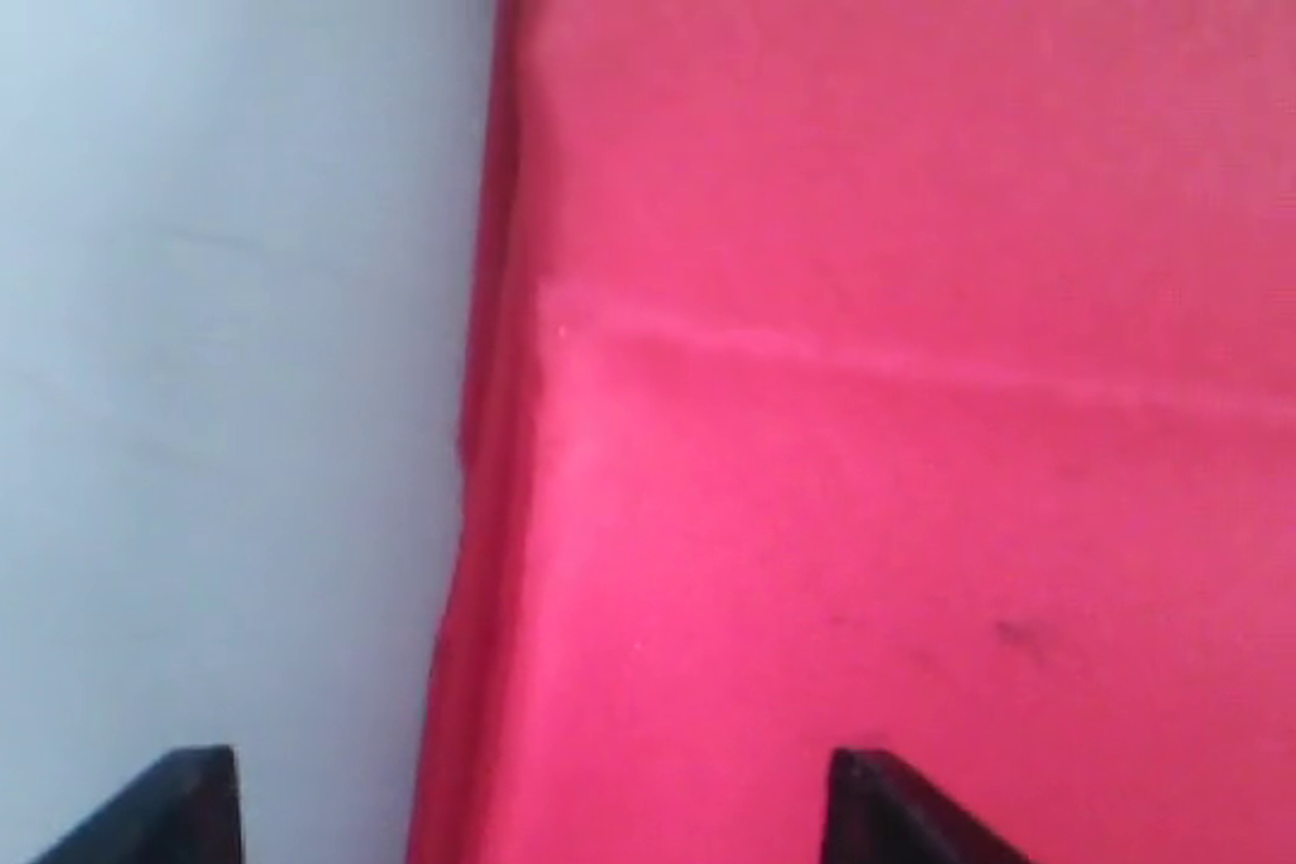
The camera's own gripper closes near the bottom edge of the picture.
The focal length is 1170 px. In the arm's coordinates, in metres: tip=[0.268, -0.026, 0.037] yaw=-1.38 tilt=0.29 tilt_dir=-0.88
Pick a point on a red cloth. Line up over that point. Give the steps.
Red cloth: pixel (879, 428)
Going straight down, the gripper lands at: (447, 664)
Error right in the image: about 0.066 m
Error up in the image: about 0.033 m
Image right, in the arm's axes = (cos(yaw), sin(yaw)) = (cos(-1.38), sin(-1.38)) = (0.190, -0.982)
Image up, in the arm's axes = (-sin(yaw), cos(yaw)) = (0.982, 0.190)
Move = error right * image right + error up * image up = 0.066 * (0.190, -0.982) + 0.033 * (0.982, 0.190) = (0.045, -0.059) m
Target = tip + move = (0.268, -0.026) + (0.045, -0.059) = (0.313, -0.085) m
Distance to move = sqrt(0.045^2 + (-0.059)^2) = 0.074 m
Lined up before the move (within 0.02 m)? 0.074 >= 0.02, so no
